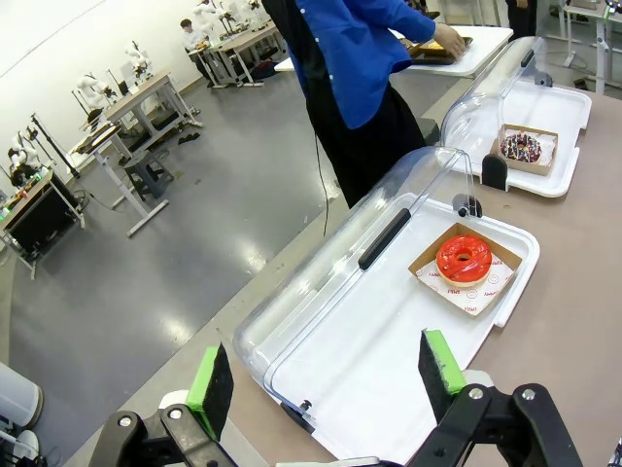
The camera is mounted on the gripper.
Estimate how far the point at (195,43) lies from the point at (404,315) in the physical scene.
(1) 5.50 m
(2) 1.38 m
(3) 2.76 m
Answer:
(1) 5.50 m
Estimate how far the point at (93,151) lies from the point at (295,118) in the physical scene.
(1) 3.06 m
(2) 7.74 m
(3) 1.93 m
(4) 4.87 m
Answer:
(3) 1.93 m
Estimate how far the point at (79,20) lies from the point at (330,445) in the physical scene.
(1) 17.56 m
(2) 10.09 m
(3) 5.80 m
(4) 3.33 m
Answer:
(3) 5.80 m
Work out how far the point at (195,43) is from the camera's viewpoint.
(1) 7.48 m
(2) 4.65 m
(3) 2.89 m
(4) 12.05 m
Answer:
(2) 4.65 m
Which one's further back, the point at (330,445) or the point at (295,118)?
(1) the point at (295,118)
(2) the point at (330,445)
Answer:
(1) the point at (295,118)
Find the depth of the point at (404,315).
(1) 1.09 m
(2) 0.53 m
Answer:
(2) 0.53 m
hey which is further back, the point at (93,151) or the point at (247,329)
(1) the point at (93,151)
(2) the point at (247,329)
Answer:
(1) the point at (93,151)
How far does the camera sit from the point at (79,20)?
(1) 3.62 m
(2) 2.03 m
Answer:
(1) 3.62 m
